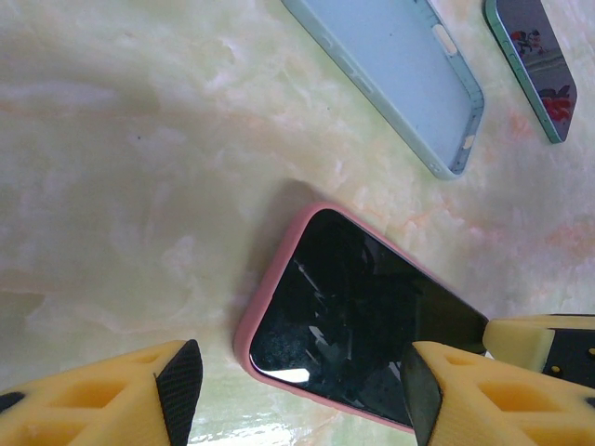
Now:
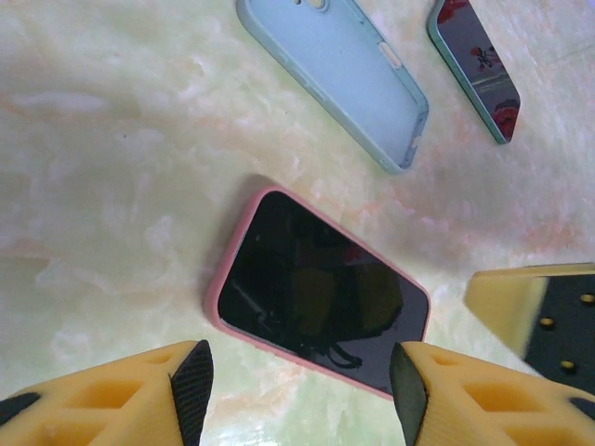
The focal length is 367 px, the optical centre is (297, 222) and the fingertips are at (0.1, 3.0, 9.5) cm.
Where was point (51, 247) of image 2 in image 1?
[46, 279]
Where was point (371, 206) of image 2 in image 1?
[418, 217]
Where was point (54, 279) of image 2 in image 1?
[50, 319]
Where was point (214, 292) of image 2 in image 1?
[248, 329]
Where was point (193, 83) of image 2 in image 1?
[222, 71]
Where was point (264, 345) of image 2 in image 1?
[301, 391]
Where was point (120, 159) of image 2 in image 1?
[133, 166]
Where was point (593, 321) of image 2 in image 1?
out of view
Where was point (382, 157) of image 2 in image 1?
[433, 161]
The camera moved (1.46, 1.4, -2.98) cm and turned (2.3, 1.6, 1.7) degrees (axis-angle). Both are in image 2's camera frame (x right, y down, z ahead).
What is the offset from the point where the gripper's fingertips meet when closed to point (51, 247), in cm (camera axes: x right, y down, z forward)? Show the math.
Same point in image 1: (46, 279)
Lens distortion: small
Without the rotation = (46, 279) rotated by (-2.3, -1.6, -1.7) degrees = (31, 303)
Disparity in y = 303 - 247 = 56 px
Pixels from centre = 303 - 222 = 81 px
Depth = (focal length * move down - pixels from centre * move ahead) / disparity = (367 * 1.4 - 81 * (-2.98)) / 56 = (513.8 - (-241.38)) / 56 = 755.18 / 56 = 13.5 cm
Right of the camera: about -9.2 cm
Down from the camera: about 0.9 cm
From the fingertips = (right, down, depth) - fingertips = (-9.2, 0.9, 13.5) - (0.1, 3.0, 9.5) = (-9.3, -2.1, 4.0) cm
Is that point where the fingertips would close? no
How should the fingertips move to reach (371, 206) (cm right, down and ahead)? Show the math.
Same point in image 1: (418, 217)
Lens distortion: small
Without the rotation = (418, 217) rotated by (-2.3, -1.6, -1.7) degrees = (407, 228)
Disparity in x = 407 - 371 = 36 px
Pixels from centre = 407 - 297 = 110 px
Depth = (focal length * move right - pixels from centre * move ahead) / disparity = (367 * 1.46 - 110 * (-2.98)) / 36 = (535.82 - (-327.8)) / 36 = 863.62 / 36 = 24.0 cm
Right of the camera = (x - centre x) * depth / focal length = (371 - 297) * 24.0 / 367 = 4.8 cm
Down from the camera = (y - centre y) * depth / focal length = (206 - 222) * 24.0 / 367 = -1.0 cm
From the fingertips = (right, down, depth) - fingertips = (4.8, -1.0, 24.0) - (0.1, 3.0, 9.5) = (4.7, -4.0, 14.5) cm
Is that point where the fingertips would close? no
